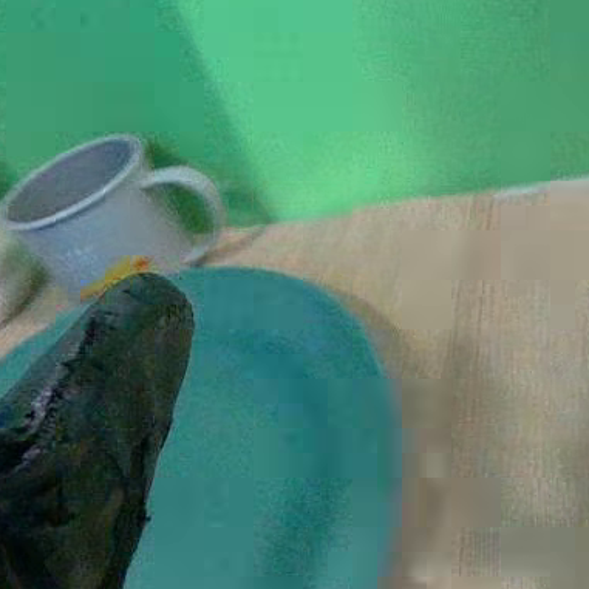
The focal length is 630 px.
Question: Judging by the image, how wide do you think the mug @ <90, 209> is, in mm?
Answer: 101

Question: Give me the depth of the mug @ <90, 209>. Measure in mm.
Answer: 318

